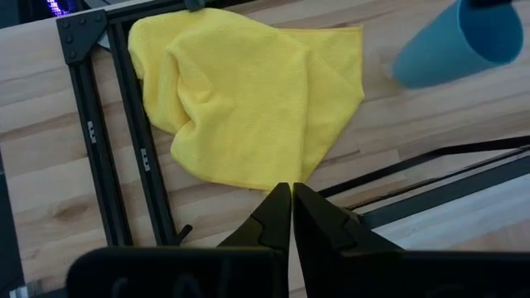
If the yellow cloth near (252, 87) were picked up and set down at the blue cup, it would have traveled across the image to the right.
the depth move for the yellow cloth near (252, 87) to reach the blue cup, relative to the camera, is closer
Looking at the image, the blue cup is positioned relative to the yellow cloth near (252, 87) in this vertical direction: up.
